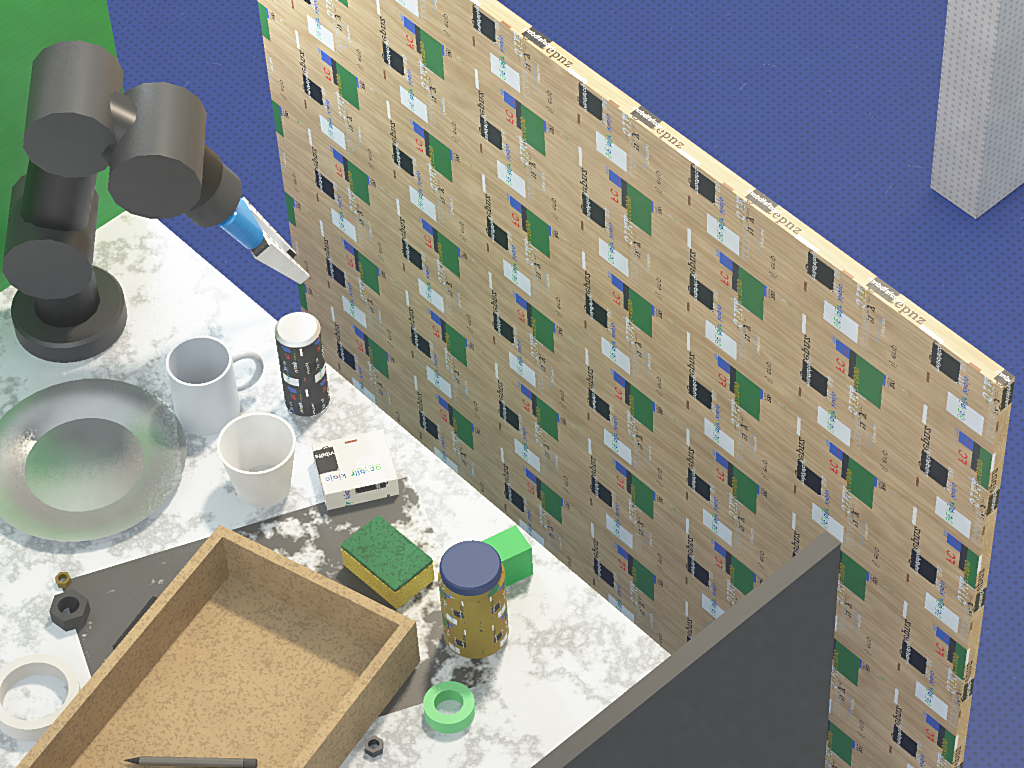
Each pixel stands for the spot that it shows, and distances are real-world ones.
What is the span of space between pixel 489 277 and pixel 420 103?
0.25 meters

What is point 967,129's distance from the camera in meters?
4.88

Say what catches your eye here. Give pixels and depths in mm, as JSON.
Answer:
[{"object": "can", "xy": [302, 364], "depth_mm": 3499}]

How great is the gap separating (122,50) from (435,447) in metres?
1.49

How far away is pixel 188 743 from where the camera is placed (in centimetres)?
328.8

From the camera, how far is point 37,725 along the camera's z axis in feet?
10.78

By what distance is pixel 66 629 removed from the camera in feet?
11.12

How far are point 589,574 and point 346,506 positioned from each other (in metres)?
0.58

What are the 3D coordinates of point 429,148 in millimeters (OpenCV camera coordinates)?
(-98, -281, 3645)

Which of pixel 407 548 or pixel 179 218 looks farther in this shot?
pixel 179 218

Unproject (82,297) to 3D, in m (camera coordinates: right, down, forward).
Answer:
(-0.507, -0.102, 3.609)

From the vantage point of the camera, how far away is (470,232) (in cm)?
368.6

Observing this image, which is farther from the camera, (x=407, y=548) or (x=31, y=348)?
(x=31, y=348)

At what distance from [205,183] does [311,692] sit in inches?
22.91

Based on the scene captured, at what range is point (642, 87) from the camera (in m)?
5.23

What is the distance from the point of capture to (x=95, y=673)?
10.709 ft

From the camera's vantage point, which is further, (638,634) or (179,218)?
(179,218)

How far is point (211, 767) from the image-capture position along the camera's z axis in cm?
326.7
